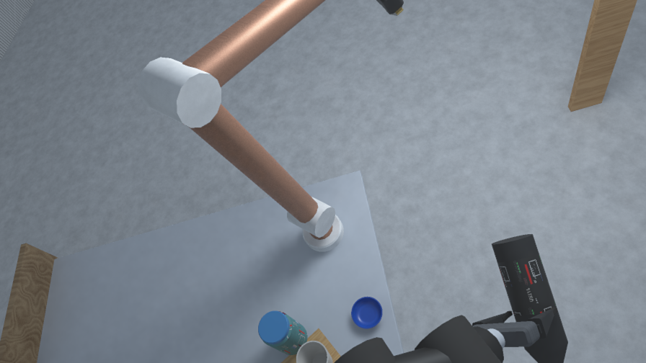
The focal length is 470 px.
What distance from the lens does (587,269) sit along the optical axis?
66.29 inches

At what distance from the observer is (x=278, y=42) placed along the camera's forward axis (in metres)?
2.759

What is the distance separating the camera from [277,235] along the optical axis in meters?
1.412

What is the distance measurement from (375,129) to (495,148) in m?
0.554

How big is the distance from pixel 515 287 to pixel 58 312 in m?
1.378

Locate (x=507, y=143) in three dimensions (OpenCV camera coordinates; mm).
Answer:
(799, -164, 2014)

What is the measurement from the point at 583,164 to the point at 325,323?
51.14 inches

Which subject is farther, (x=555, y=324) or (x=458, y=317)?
(x=555, y=324)

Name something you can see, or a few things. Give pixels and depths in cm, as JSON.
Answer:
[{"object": "bowl", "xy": [366, 312], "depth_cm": 121.7}, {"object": "jar", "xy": [282, 332], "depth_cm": 110.7}]

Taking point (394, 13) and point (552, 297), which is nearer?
point (552, 297)

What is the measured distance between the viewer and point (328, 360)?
3.642 ft

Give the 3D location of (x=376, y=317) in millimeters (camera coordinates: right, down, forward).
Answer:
(139, 352, 1203)

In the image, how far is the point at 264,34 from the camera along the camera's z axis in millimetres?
821

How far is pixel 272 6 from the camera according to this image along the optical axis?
83.9 centimetres

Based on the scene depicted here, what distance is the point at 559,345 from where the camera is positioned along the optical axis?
3.126 feet

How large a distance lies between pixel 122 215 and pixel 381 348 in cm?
205.6

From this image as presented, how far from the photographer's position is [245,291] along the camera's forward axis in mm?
1352
